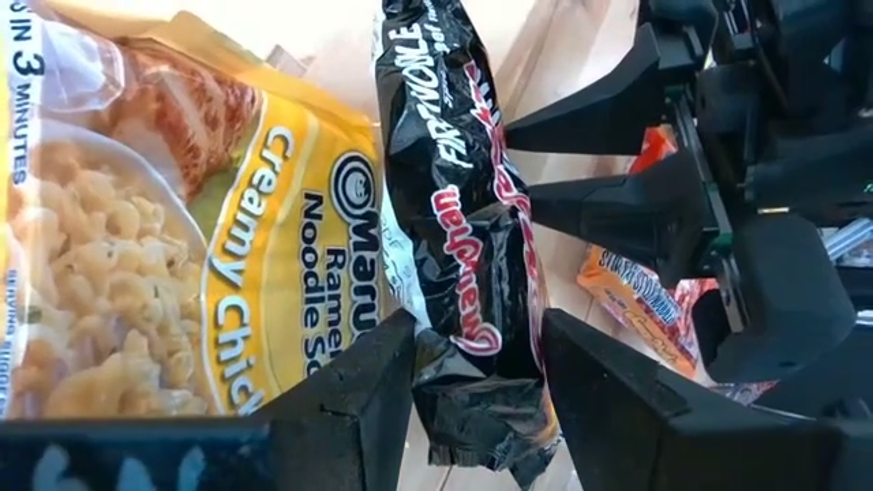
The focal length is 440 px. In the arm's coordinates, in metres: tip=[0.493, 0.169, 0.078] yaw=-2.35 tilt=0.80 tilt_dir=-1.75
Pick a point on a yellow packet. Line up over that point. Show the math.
Yellow packet: at (165, 246)
Spot straight below the gripper: (481, 327)
Offset right in the image: about -0.064 m
Offset up in the image: about 0.019 m
Image right, in the arm's axes = (cos(yaw), sin(yaw)) = (cos(-2.35), sin(-2.35)) = (-0.703, -0.711)
Image up, in the arm's axes = (-sin(yaw), cos(yaw)) = (0.711, -0.703)
Move = offset right * image right + offset up * image up = -0.064 * (-0.703, -0.711) + 0.019 * (0.711, -0.703) = (0.059, 0.032) m
Target = tip + move = (0.493, 0.169) + (0.059, 0.032) = (0.552, 0.201) m
Length of the move = sqrt(0.059^2 + 0.032^2) = 0.067 m
Lined up before the move (within 0.02 m)? 0.067 >= 0.02, so no
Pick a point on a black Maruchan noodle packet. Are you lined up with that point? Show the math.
Black Maruchan noodle packet: at (457, 220)
Spot straight below the gripper: (481, 327)
Offset right in the image: about -0.013 m
Offset up in the image: about 0.025 m
Image right, in the arm's axes = (cos(yaw), sin(yaw)) = (cos(-2.35), sin(-2.35)) = (-0.703, -0.711)
Image up, in the arm's axes = (-sin(yaw), cos(yaw)) = (0.711, -0.703)
Move = offset right * image right + offset up * image up = -0.013 * (-0.703, -0.711) + 0.025 * (0.711, -0.703) = (0.027, -0.008) m
Target = tip + move = (0.493, 0.169) + (0.027, -0.008) = (0.520, 0.161) m
Length of the move = sqrt(0.027^2 + (-0.008)^2) = 0.028 m
Lined up (within 0.02 m)? 0.028 >= 0.02, so no
